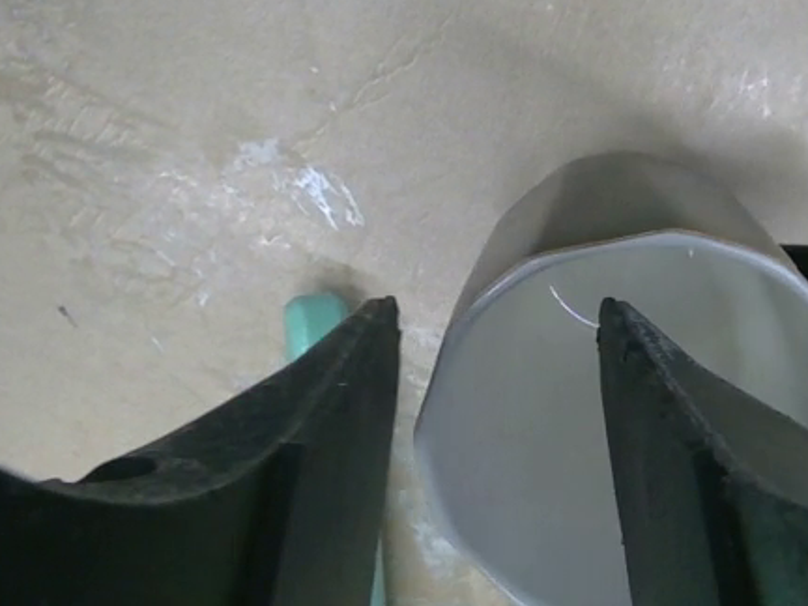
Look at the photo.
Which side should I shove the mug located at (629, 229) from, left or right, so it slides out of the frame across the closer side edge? Left.
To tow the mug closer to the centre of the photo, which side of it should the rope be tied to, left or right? Left.
